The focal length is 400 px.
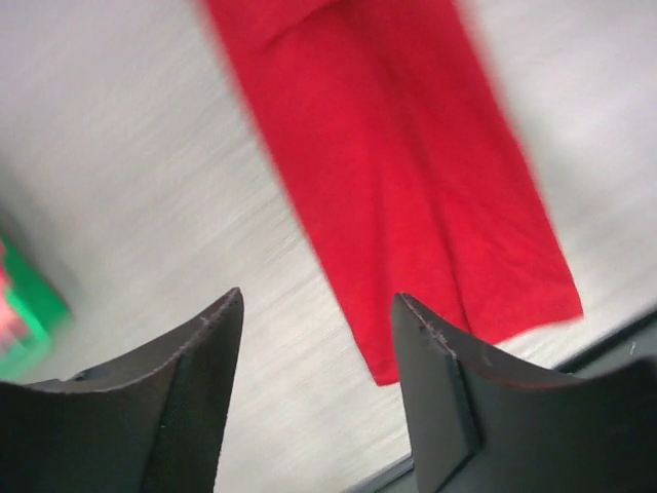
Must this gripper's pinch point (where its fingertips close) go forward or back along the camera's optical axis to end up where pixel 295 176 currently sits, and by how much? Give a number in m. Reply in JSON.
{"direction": "forward", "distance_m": 0.255}

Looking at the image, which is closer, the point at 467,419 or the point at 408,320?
the point at 467,419

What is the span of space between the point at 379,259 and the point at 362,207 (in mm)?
55

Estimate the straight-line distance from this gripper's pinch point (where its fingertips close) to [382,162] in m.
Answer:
0.276

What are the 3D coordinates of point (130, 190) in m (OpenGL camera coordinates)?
(-0.204, 0.060, -0.412)

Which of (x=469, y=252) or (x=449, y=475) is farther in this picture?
(x=469, y=252)

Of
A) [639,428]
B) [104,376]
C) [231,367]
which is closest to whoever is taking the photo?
[639,428]

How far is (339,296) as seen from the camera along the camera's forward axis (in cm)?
42.2

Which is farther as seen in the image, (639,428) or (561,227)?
(561,227)

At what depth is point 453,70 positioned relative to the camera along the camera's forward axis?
38.4cm

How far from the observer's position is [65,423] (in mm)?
48

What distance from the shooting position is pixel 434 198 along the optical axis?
0.402 m

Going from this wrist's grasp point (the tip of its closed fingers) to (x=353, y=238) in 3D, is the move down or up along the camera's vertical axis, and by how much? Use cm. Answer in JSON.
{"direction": "up", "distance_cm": 2.8}

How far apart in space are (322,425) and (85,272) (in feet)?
1.002

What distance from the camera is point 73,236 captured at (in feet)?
1.378

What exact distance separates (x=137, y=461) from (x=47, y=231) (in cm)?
44.6

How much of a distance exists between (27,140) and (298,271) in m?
0.307

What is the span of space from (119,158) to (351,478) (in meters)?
0.428

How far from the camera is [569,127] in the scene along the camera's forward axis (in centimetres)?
39.2

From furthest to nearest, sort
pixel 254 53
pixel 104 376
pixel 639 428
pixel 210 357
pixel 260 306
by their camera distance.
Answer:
1. pixel 260 306
2. pixel 254 53
3. pixel 210 357
4. pixel 104 376
5. pixel 639 428

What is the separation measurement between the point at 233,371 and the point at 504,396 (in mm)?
99

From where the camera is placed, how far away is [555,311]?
413 millimetres

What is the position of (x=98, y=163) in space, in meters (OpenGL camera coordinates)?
(-0.236, 0.087, -0.408)

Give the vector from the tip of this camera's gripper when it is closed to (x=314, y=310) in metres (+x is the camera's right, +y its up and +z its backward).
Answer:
(-0.012, -0.047, -0.277)

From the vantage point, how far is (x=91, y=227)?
1.372 feet

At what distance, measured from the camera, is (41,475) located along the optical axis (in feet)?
0.158

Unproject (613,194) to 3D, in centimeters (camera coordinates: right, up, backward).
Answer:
(28.5, 5.4, -40.1)
